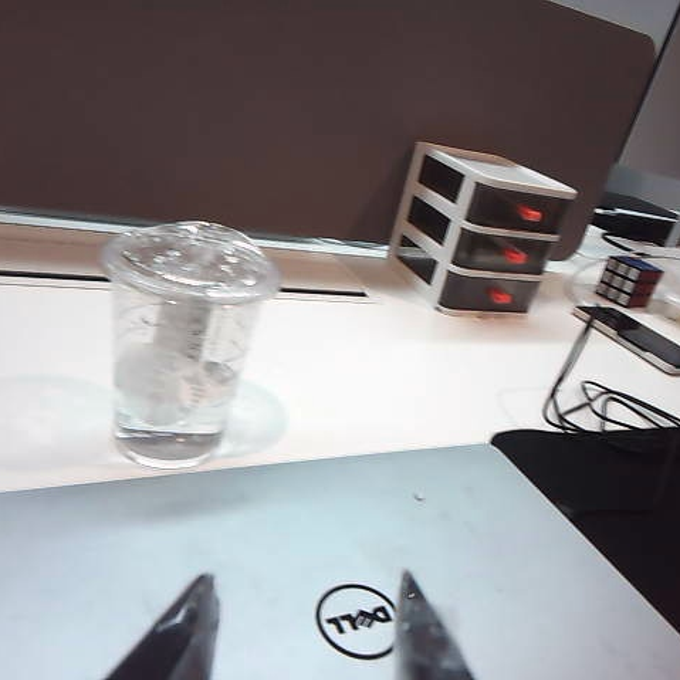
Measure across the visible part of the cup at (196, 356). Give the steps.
Real size: about 14.3 cm
Opposite edges: (187, 221), (203, 461)
Size in the image = sqrt((203 - 187)^2 + (461 - 221)^2) = 241 px
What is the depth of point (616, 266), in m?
0.922
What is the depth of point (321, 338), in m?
0.589
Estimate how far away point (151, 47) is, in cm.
61.9
